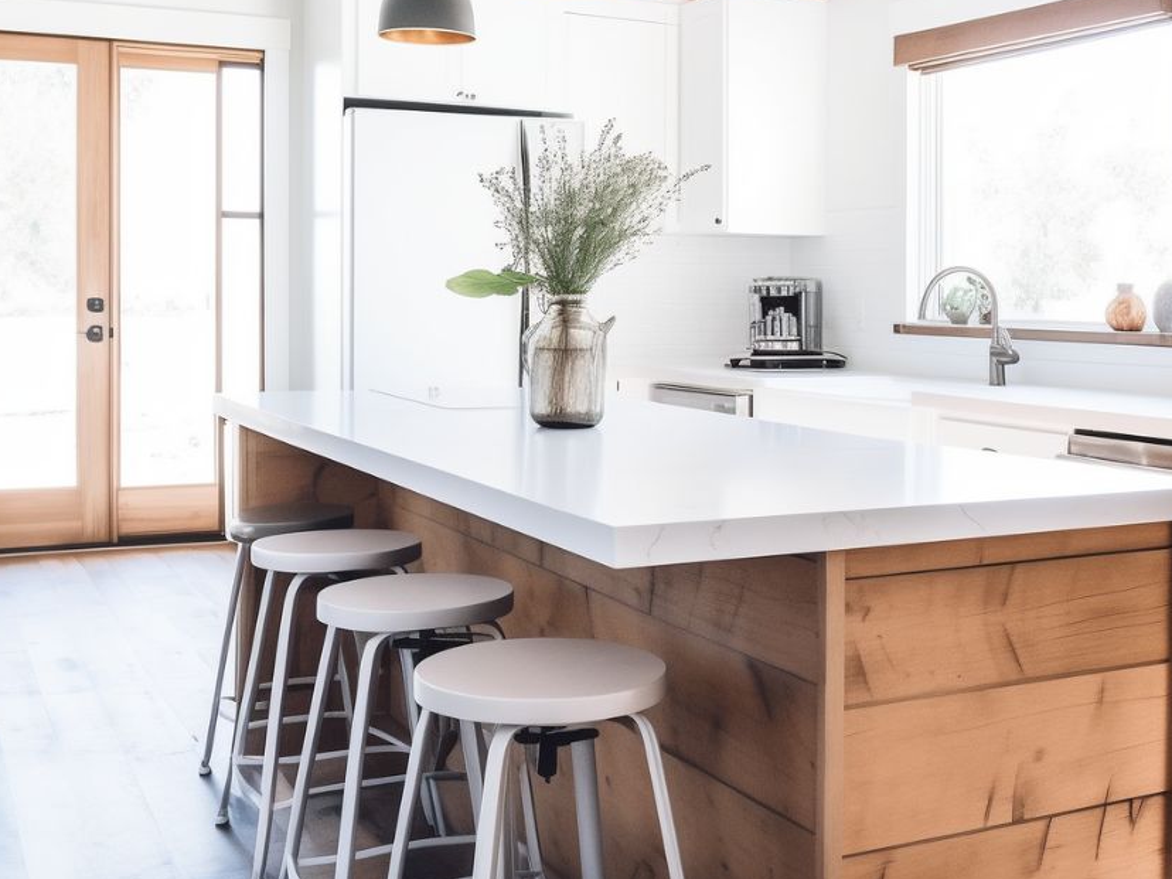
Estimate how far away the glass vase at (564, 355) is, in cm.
317.0
